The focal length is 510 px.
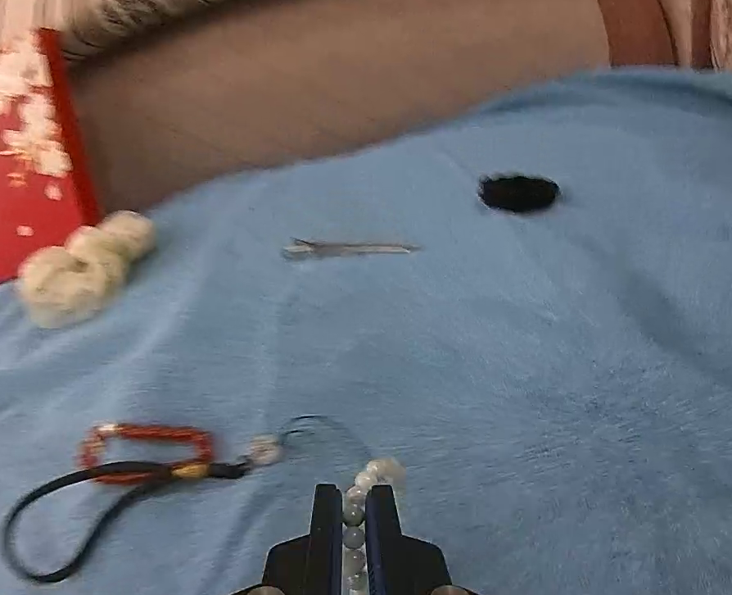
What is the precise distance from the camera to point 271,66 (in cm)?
44.9

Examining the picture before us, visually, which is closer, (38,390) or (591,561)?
(591,561)

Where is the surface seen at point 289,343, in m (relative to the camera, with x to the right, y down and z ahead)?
(-0.040, 0.024, 0.258)

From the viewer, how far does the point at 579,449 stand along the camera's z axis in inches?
6.82

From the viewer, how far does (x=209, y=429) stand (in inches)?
8.77

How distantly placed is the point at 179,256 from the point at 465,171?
8.62 inches

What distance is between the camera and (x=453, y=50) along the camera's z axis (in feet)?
1.45

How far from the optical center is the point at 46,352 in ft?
0.99

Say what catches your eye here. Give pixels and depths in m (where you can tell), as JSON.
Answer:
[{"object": "blue blanket", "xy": [641, 377], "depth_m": 0.181}, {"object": "pale bead bracelet", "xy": [375, 477]}]

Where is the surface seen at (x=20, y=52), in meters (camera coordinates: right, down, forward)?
(-0.316, -0.245, 0.350)

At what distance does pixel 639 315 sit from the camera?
0.21 meters

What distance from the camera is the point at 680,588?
0.12 metres

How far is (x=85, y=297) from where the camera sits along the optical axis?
329mm

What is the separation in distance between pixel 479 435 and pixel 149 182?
44.6 centimetres

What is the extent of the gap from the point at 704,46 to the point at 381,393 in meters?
0.53

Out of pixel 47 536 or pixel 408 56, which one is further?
pixel 408 56

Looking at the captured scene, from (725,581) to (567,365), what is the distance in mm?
111

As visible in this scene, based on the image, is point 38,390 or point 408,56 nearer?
point 38,390
